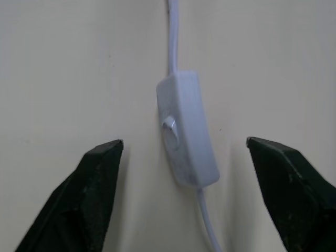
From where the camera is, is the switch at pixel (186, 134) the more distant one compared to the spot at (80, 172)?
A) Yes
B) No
A
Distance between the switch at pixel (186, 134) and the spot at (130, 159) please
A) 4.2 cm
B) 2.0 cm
A
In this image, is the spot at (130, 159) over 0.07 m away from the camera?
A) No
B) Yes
B
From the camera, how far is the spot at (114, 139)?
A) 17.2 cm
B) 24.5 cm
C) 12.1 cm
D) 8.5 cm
C
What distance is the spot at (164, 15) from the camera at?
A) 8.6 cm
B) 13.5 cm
B
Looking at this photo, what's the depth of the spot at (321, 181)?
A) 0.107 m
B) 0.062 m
B
